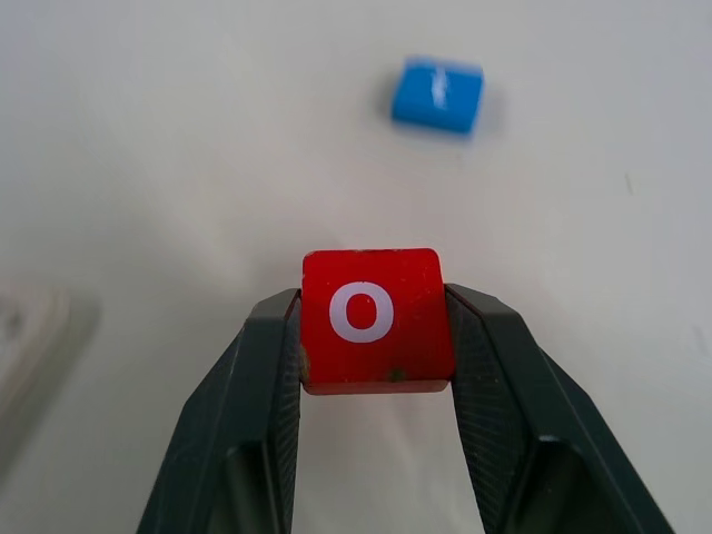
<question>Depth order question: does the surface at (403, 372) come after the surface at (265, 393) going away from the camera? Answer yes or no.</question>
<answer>Yes.</answer>
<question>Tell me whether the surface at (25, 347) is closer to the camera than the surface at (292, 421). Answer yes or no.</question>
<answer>No.</answer>
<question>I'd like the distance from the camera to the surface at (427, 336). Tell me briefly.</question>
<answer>The depth is 9.2 cm.</answer>
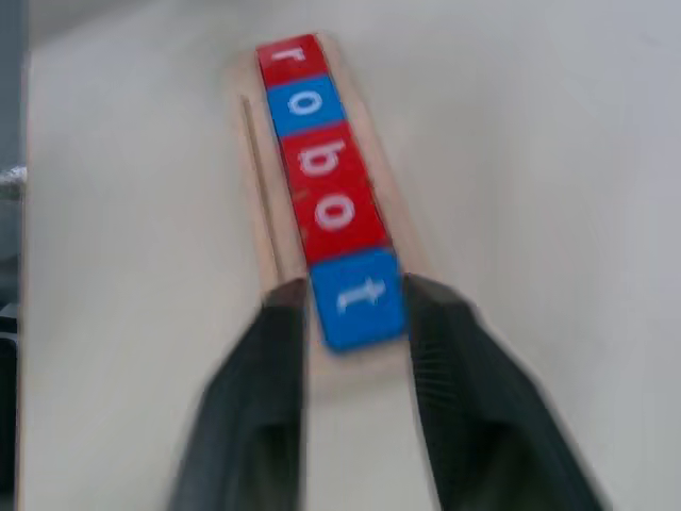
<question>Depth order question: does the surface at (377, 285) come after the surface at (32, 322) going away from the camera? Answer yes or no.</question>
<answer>No.</answer>
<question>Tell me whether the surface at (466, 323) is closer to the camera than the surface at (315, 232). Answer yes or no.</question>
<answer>Yes.</answer>
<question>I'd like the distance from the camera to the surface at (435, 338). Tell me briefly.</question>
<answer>The depth is 7.2 cm.</answer>
